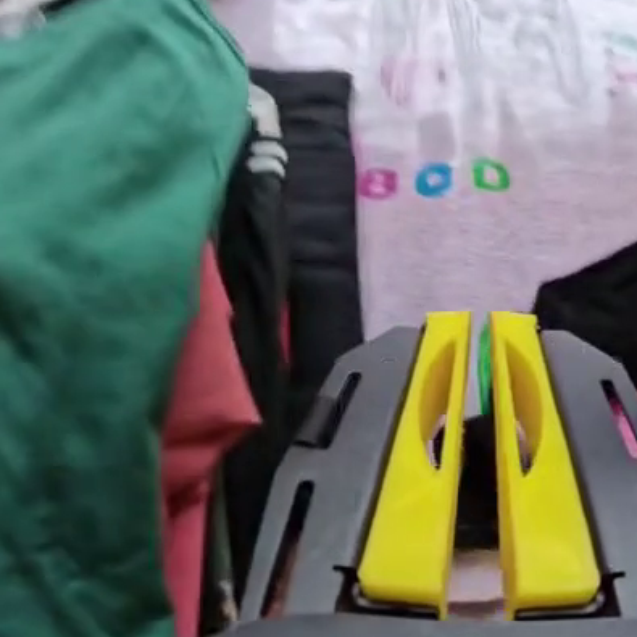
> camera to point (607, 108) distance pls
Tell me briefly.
The depth of point (607, 108) is 0.385 metres.
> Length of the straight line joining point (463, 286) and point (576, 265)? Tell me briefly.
The direct distance between point (463, 286) and point (576, 265) works out to 0.101 metres.
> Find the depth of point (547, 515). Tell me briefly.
In camera coordinates, point (547, 515) has a depth of 0.063 metres.
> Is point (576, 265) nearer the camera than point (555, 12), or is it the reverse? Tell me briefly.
Point (576, 265) and point (555, 12) differ in depth, and the closer of them is point (576, 265).
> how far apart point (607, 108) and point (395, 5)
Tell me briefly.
The distance separating point (607, 108) and point (395, 5) is roughly 0.300 metres.
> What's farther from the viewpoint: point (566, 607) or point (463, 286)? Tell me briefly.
Depth comparison of point (566, 607) and point (463, 286): the farther is point (463, 286).
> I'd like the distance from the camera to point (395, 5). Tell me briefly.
From the viewpoint of this photo, point (395, 5) is 0.503 metres away.
